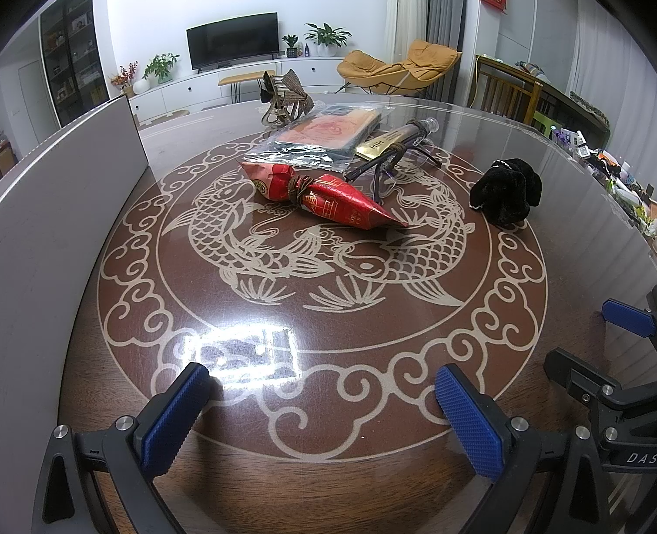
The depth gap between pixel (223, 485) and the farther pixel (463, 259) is 8.4 cm.
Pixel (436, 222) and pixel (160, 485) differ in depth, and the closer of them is pixel (160, 485).
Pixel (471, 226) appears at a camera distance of 18.3 cm.
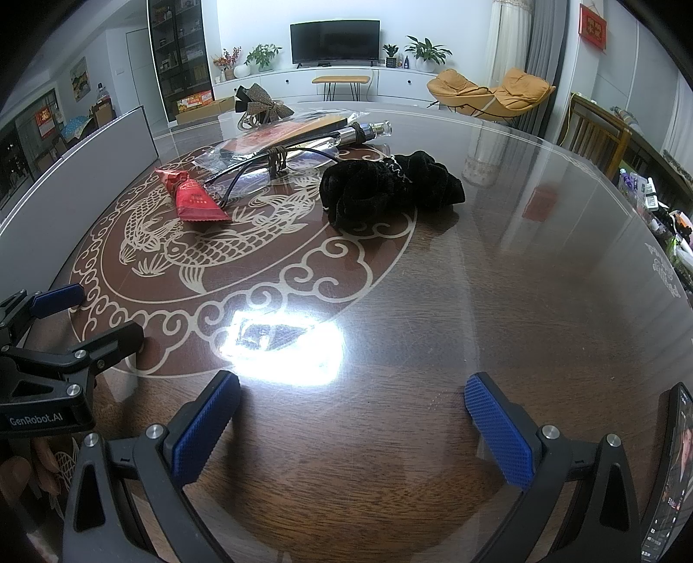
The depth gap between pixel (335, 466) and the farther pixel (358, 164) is 5.9 cm.
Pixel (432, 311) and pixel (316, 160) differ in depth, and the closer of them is pixel (432, 311).
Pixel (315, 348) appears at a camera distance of 12.5 cm.
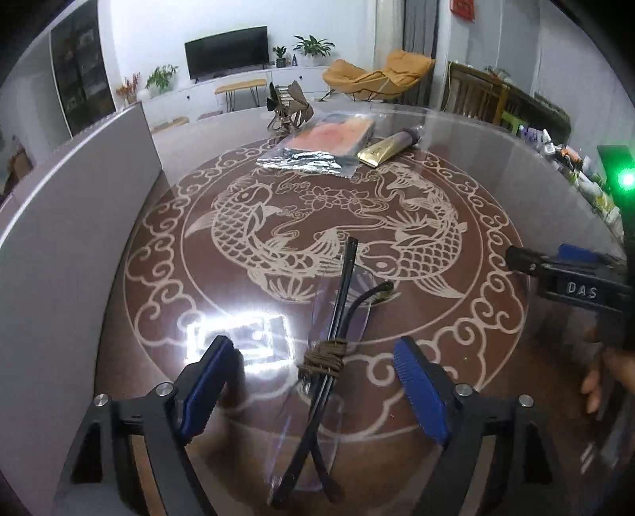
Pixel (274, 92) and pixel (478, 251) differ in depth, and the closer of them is pixel (478, 251).
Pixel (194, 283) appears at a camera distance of 14.7 cm.
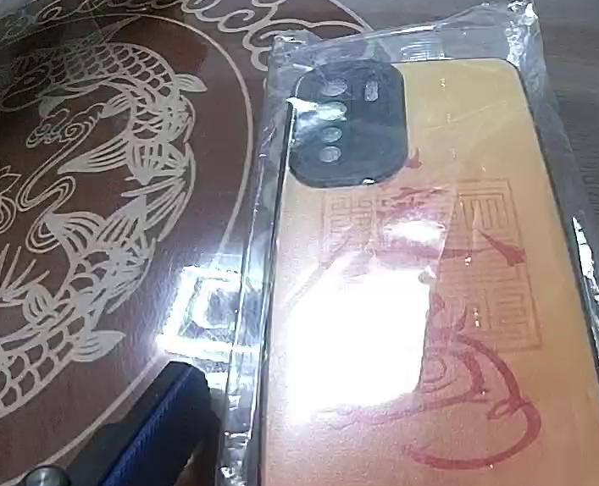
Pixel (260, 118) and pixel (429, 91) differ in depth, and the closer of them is pixel (429, 91).
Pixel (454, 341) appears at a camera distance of 10.1 cm.
